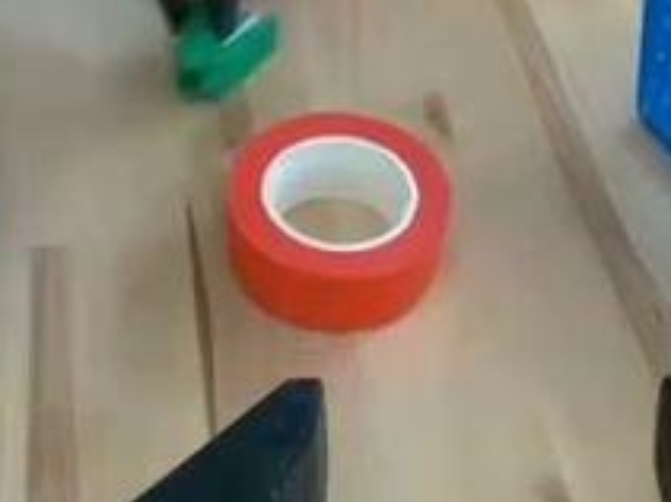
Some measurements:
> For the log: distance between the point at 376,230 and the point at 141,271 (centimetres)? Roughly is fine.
7
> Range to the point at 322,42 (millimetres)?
361
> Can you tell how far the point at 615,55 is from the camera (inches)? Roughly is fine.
15
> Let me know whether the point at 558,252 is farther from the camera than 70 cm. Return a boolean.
false
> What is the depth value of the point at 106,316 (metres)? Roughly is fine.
0.28
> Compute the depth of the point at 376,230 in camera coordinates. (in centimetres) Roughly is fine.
31
